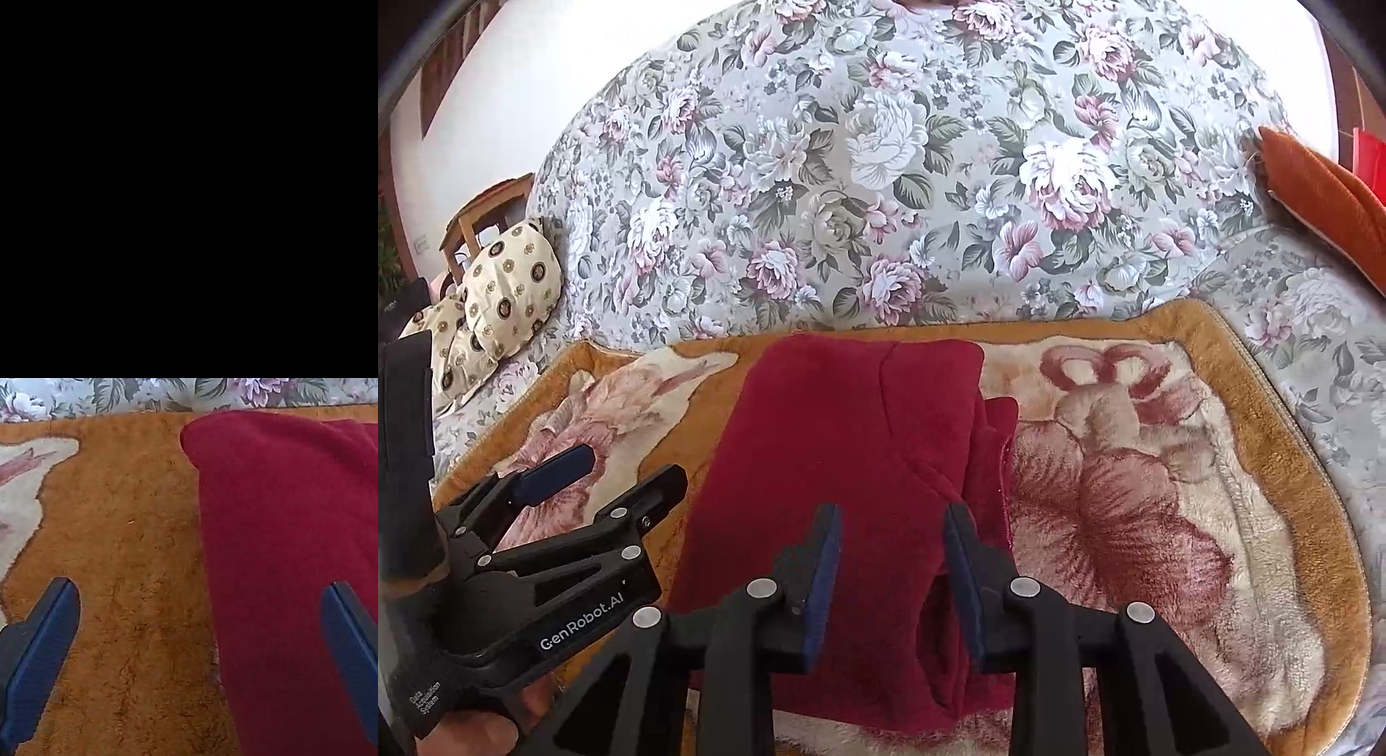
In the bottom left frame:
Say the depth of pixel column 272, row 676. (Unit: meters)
0.156 meters
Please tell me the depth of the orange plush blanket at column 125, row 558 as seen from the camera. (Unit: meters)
0.274 meters
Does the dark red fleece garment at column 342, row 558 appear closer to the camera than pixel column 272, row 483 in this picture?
Yes
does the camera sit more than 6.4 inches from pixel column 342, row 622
No
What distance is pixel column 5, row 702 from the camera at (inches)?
2.8 inches
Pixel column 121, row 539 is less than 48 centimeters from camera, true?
Yes
